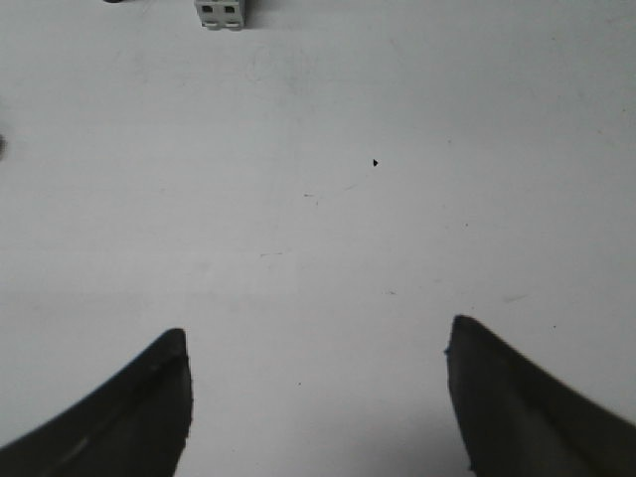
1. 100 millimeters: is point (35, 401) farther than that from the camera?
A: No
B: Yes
B: Yes
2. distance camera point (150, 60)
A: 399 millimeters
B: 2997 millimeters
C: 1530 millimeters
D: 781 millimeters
A: 399 millimeters
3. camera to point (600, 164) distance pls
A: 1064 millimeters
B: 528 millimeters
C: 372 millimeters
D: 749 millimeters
C: 372 millimeters
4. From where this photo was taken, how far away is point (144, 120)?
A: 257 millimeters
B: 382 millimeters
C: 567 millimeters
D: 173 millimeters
B: 382 millimeters
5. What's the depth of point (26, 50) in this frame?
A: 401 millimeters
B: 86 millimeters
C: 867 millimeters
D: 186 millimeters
A: 401 millimeters
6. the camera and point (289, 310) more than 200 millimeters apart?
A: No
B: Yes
B: Yes
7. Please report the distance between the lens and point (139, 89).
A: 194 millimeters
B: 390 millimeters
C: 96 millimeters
B: 390 millimeters
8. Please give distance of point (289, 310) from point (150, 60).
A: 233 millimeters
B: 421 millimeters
A: 233 millimeters
